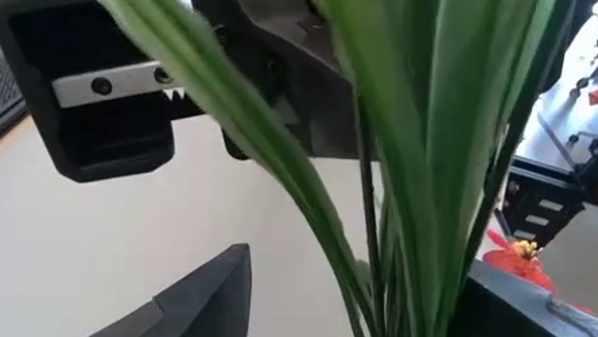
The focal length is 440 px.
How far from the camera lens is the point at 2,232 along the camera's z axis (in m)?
0.431

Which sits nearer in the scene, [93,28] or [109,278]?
[93,28]

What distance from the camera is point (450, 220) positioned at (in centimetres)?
7.2

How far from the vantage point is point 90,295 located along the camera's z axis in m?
0.403

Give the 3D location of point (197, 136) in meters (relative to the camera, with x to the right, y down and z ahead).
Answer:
(-0.150, -0.046, 0.650)

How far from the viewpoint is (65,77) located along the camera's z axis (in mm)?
134

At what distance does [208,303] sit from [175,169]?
53.2 centimetres

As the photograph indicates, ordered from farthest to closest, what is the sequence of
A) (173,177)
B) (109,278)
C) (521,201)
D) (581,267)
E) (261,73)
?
(581,267) > (521,201) > (173,177) > (109,278) > (261,73)

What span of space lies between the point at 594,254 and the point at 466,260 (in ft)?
8.881

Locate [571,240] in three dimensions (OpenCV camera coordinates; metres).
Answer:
(1.468, 0.389, 2.315)

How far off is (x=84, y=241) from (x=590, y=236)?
2691mm

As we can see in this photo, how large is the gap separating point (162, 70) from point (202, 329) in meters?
0.097

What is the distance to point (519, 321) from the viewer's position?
2.62 inches

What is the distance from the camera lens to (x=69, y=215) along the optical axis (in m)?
0.472

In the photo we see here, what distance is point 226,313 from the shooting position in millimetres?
81

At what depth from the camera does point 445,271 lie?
2.95 inches

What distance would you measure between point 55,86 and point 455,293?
126mm

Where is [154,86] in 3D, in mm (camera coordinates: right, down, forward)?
(-46, -26, 141)

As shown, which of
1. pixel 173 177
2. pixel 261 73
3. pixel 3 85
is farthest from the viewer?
pixel 3 85

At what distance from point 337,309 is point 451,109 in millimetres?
438

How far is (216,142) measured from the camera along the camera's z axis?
655 mm

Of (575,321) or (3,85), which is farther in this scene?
(3,85)

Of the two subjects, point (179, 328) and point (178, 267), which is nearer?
point (179, 328)
